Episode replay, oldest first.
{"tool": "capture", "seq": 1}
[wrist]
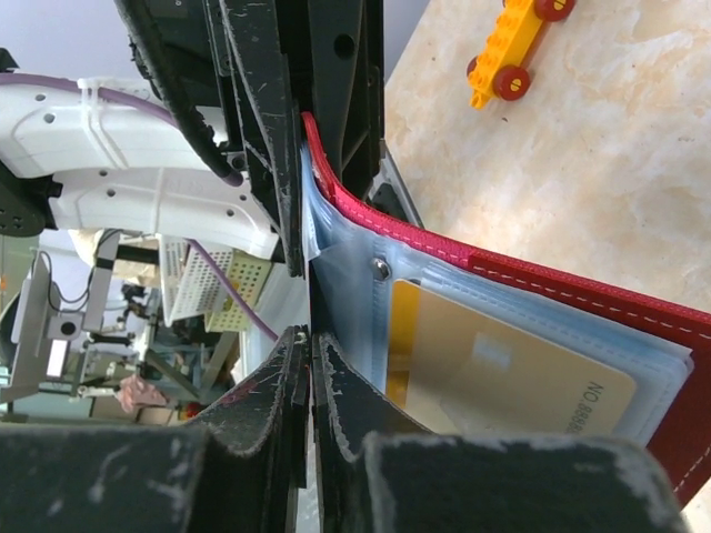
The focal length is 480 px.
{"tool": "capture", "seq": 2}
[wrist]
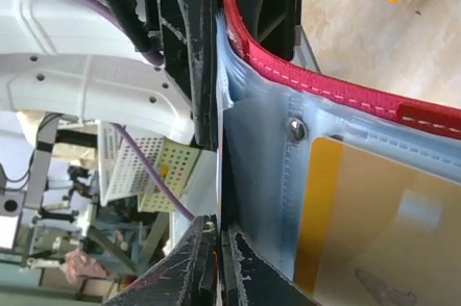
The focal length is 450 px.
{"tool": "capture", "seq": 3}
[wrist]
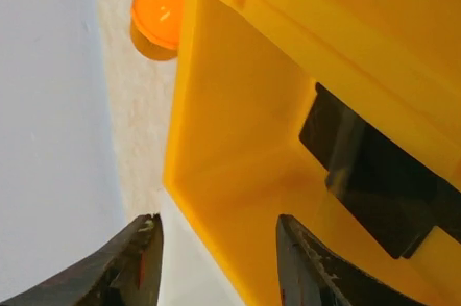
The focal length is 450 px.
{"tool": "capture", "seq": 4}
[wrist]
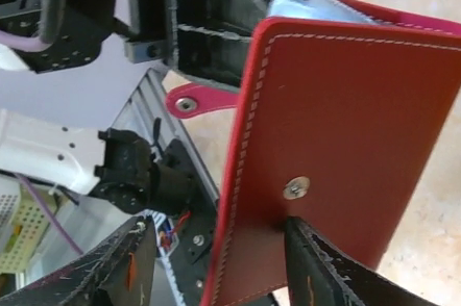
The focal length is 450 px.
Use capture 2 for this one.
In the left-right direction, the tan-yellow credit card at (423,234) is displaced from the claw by 5.4 cm right.
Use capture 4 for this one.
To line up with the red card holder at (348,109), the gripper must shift right.
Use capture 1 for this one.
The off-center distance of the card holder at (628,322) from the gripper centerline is 6.3 cm right.
